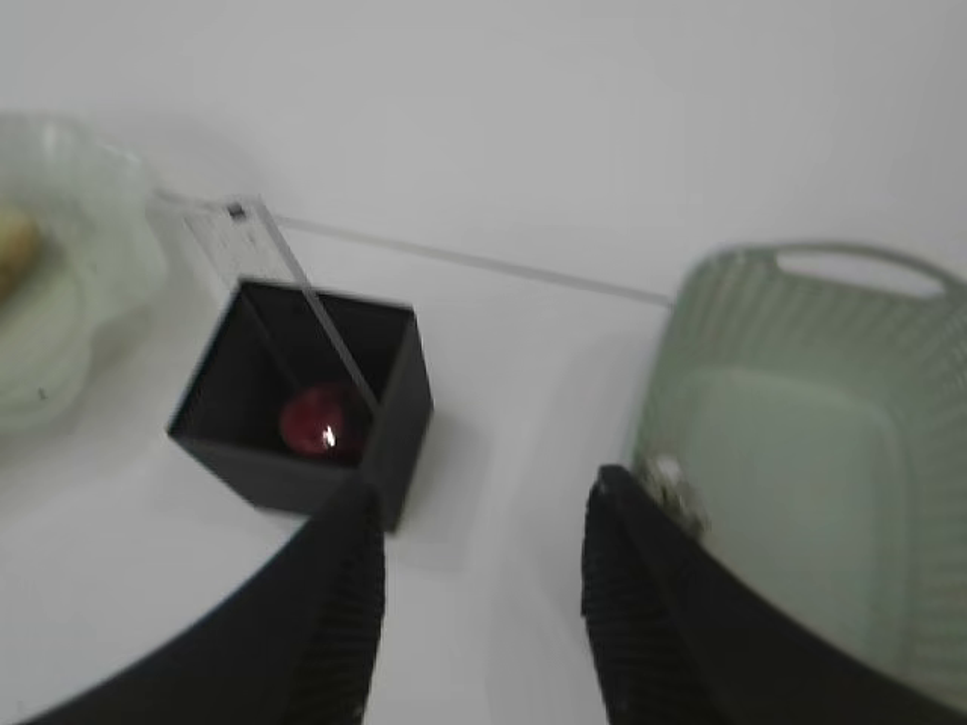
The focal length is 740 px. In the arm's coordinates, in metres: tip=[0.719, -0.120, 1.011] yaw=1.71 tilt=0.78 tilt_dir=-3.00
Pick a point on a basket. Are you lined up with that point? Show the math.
Basket: at (784, 455)
Spot straight below the gripper: (476, 563)
Gap right in the picture ≈ 0.152 m
Gap up in the picture ≈ 0.049 m
Picture right, in the arm's axes = (cos(yaw), sin(yaw)) = (cos(1.71), sin(1.71)) = (-0.139, 0.990)
Picture up, in the arm's axes = (-sin(yaw), cos(yaw)) = (-0.990, -0.139)
Move = gap right × picture right + gap up × picture up = 0.152 × (-0.139, 0.990) + 0.049 × (-0.990, -0.139) = (-0.070, 0.144) m
Goal = tip + move = (0.719, -0.120) + (-0.070, 0.144) = (0.649, 0.024) m
Distance to move = √((-0.070)² + 0.144²) = 0.160 m
Lined up (within 0.02 m)? 0.160 ≥ 0.02, so no
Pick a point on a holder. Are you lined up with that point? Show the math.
Holder: at (242, 455)
Spot straight below the gripper: (476, 563)
Gap right in the picture ≈ -0.083 m
Gap up in the picture ≈ 0.034 m
Picture right, in the arm's axes = (cos(yaw), sin(yaw)) = (cos(1.71), sin(1.71)) = (-0.139, 0.990)
Picture up, in the arm's axes = (-sin(yaw), cos(yaw)) = (-0.990, -0.139)
Move = gap right × picture right + gap up × picture up = -0.083 × (-0.139, 0.990) + 0.034 × (-0.990, -0.139) = (-0.022, -0.087) m
Goal = tip + move = (0.719, -0.120) + (-0.022, -0.087) = (0.697, -0.207) m
Distance to move = √((-0.022)² + (-0.087)²) = 0.090 m
Lined up (within 0.02 m)? 0.090 ≥ 0.02, so no
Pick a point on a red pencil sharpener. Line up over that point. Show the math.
Red pencil sharpener: at (319, 420)
Spot straight below the gripper: (476, 563)
Gap right in the picture ≈ -0.071 m
Gap up in the picture ≈ 0.062 m
Picture right, in the arm's axes = (cos(yaw), sin(yaw)) = (cos(1.71), sin(1.71)) = (-0.139, 0.990)
Picture up, in the arm's axes = (-sin(yaw), cos(yaw)) = (-0.990, -0.139)
Move = gap right × picture right + gap up × picture up = -0.071 × (-0.139, 0.990) + 0.062 × (-0.990, -0.139) = (-0.052, -0.079) m
Goal = tip + move = (0.719, -0.120) + (-0.052, -0.079) = (0.667, -0.199) m
Distance to move = √((-0.052)² + (-0.079)²) = 0.095 m
Lined up already (within 0.02 m)? 0.095 ≥ 0.02, so no
